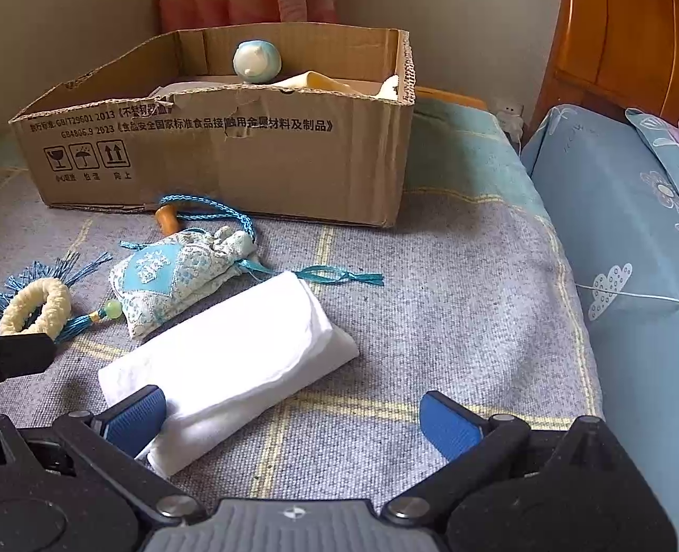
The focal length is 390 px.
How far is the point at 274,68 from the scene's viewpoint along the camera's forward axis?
1.094 feet

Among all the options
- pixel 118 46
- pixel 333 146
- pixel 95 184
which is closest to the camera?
pixel 333 146

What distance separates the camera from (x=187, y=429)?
12.7cm

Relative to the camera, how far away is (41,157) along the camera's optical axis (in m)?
0.194

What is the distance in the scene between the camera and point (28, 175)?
0.261m

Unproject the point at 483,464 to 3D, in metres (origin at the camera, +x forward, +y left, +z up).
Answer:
(0.068, -0.029, -0.036)

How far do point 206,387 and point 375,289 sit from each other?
0.317 feet

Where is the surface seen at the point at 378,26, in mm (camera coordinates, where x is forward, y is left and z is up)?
(935, -129, 696)

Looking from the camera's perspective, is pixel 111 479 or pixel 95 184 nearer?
pixel 111 479

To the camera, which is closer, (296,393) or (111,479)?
(111,479)

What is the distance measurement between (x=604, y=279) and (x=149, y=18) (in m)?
0.964

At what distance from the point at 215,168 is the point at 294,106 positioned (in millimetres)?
57

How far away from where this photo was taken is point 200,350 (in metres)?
0.145

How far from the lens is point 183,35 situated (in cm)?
34.5

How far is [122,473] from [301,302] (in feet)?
0.331

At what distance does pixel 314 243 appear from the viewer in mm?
213

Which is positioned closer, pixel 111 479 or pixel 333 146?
pixel 111 479

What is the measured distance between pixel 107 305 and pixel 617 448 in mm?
205

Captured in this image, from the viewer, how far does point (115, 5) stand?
0.475 m

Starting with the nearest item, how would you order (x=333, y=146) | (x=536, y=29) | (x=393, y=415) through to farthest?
(x=393, y=415), (x=333, y=146), (x=536, y=29)

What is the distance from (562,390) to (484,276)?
0.073m

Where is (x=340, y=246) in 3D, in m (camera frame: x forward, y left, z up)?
(0.212, -0.001, 0.016)

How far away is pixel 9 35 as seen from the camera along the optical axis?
0.285m
